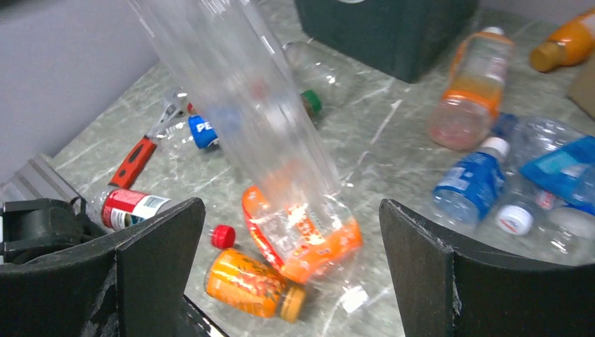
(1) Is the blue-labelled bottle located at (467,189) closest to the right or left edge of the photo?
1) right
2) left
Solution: 1)
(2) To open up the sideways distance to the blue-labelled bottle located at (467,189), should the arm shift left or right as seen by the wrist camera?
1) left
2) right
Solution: 1)
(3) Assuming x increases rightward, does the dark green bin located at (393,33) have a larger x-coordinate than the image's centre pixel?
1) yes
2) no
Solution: 1)
